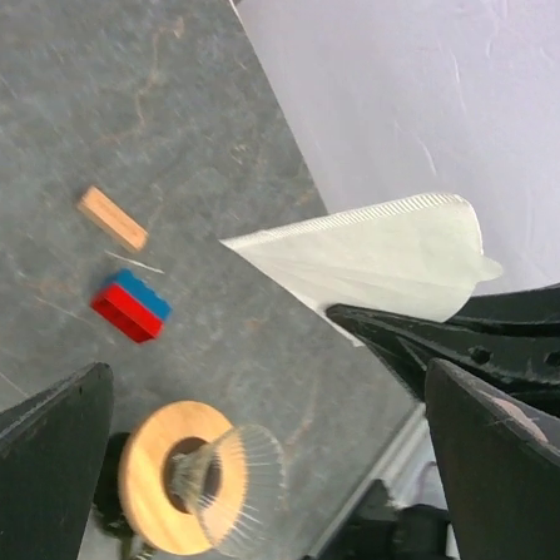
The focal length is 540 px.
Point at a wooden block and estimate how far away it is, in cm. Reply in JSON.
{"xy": [99, 209], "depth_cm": 53.3}
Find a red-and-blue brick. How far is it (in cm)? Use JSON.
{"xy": [125, 303], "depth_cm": 51.0}
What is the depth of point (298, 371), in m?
0.709
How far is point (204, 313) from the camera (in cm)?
61.8
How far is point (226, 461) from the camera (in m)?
0.467
